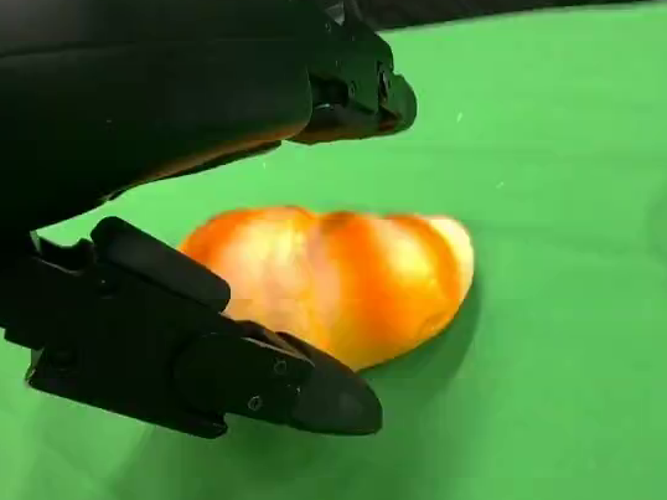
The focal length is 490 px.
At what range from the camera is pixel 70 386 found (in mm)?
79

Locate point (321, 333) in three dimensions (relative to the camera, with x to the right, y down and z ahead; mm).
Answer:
(-3, 23, 136)

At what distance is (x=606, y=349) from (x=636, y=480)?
42mm

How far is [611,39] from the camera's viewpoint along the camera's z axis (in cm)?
35.3

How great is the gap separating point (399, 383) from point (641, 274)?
9.2 cm

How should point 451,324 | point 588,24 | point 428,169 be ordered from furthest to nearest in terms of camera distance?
1. point 588,24
2. point 428,169
3. point 451,324

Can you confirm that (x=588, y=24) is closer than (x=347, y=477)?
No

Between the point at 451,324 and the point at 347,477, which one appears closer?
the point at 347,477

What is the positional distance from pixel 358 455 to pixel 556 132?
0.210 meters

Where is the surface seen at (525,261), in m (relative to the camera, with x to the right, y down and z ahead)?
(0.074, 0.004, 0.190)

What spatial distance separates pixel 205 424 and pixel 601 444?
0.101m

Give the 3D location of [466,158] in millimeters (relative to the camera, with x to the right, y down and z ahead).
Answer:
(73, -51, 272)

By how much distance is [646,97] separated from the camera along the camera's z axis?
27.1 cm

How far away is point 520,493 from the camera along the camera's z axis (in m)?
0.121

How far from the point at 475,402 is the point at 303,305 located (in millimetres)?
60

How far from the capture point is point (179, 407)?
8.8 centimetres

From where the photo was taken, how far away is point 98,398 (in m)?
0.081

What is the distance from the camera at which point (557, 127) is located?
0.888 feet

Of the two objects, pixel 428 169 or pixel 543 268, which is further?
pixel 428 169

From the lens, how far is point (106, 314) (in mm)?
80

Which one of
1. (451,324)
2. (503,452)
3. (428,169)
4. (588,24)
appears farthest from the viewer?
(588,24)

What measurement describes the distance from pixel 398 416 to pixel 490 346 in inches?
1.53

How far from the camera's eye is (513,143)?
0.270m
